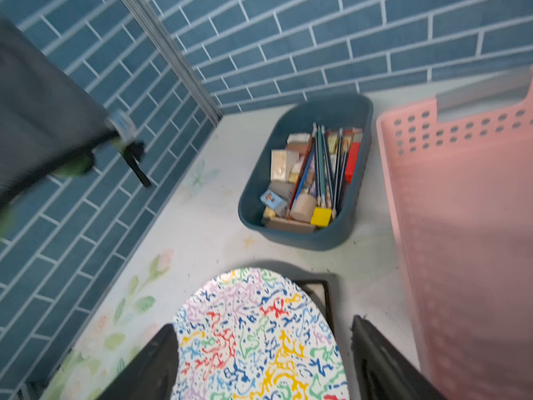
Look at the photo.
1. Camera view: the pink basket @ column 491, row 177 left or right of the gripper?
right
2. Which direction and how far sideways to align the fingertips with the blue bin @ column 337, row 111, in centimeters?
right: 13.3 cm
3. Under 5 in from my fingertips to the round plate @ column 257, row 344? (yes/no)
no
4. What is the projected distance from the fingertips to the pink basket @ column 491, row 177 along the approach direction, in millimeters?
191 mm
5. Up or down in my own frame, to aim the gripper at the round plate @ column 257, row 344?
down
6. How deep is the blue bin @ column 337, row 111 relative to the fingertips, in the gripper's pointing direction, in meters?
0.370 m
